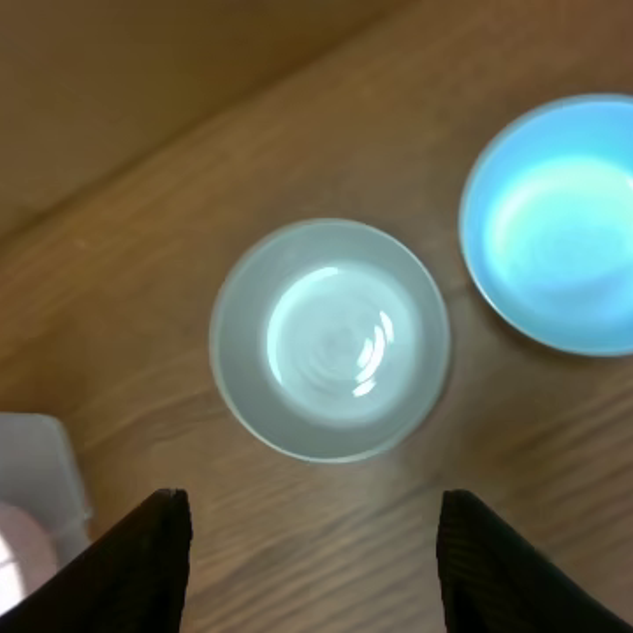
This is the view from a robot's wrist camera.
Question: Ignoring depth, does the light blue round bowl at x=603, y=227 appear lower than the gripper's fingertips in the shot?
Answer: no

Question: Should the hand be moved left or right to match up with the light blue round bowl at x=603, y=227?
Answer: right

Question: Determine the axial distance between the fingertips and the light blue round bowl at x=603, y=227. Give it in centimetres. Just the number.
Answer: 22.1

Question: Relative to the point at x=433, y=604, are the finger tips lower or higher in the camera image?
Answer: higher

